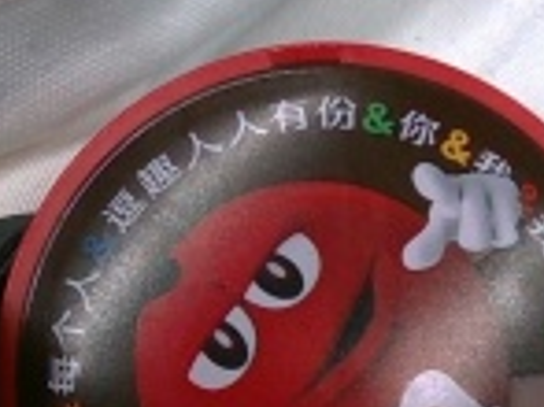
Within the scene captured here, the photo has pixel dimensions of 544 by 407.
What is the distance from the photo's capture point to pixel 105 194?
71 millimetres

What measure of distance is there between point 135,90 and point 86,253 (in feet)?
0.175

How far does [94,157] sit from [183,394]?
0.022 m

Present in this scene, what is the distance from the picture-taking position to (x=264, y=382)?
0.226ft

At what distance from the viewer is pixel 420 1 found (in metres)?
0.154

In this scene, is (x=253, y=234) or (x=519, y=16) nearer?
(x=253, y=234)

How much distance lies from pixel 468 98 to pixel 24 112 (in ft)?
0.211

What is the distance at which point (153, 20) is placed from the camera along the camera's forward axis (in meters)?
0.114

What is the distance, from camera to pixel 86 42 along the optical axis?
10.9 cm

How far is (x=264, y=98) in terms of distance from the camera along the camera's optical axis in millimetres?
71

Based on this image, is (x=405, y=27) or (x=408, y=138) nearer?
(x=408, y=138)

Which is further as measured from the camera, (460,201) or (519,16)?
(519,16)

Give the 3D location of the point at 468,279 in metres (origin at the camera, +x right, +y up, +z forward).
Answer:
(0.017, -0.007, 0.070)

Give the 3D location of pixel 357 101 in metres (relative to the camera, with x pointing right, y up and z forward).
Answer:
(0.007, 0.009, 0.071)

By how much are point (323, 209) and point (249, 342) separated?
1.3cm

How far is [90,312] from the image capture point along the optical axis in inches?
2.75

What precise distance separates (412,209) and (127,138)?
0.026 meters

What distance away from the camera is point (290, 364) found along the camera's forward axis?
2.72 inches

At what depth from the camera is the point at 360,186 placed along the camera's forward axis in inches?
2.78

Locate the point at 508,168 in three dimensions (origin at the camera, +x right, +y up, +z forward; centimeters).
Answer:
(2.1, 0.3, 7.2)
